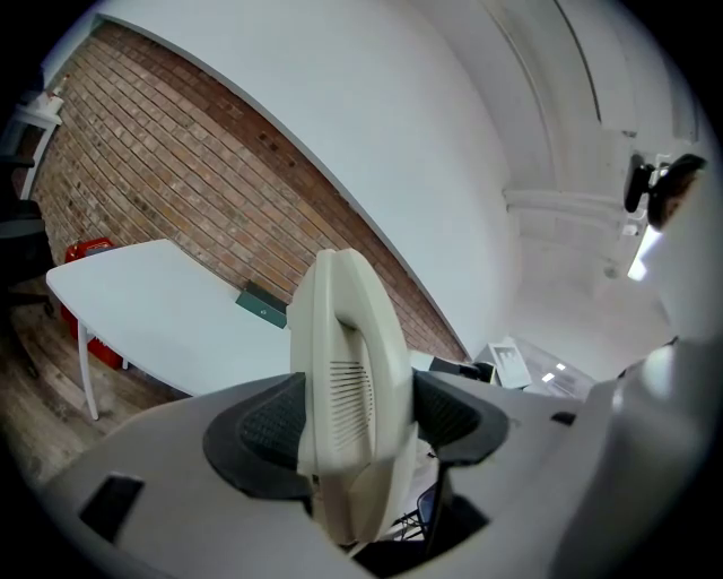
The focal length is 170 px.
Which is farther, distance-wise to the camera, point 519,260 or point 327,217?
point 519,260

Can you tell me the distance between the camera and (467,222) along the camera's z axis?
3.644 ft

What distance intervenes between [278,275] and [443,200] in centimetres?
106.4

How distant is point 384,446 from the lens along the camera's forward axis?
0.06 metres

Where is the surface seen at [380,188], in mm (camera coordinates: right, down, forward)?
(91, -491, 748)

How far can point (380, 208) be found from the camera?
786mm

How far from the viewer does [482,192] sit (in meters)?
1.10

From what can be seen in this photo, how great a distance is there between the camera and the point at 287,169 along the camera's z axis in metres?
0.66

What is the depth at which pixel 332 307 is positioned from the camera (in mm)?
97

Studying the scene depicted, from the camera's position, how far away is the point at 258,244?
717mm

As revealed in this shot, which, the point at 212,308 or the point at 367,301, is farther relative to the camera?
the point at 212,308

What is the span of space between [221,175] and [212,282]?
1.553 ft

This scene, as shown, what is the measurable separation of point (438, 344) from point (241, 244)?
6.513 ft

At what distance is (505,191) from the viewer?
125.9 centimetres

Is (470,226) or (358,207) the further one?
(470,226)

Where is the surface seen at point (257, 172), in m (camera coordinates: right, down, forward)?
(-0.466, -0.528, 0.604)

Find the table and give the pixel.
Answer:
[148, 317]

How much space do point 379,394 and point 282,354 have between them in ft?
2.18

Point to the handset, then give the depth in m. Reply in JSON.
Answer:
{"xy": [346, 396], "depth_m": 0.087}
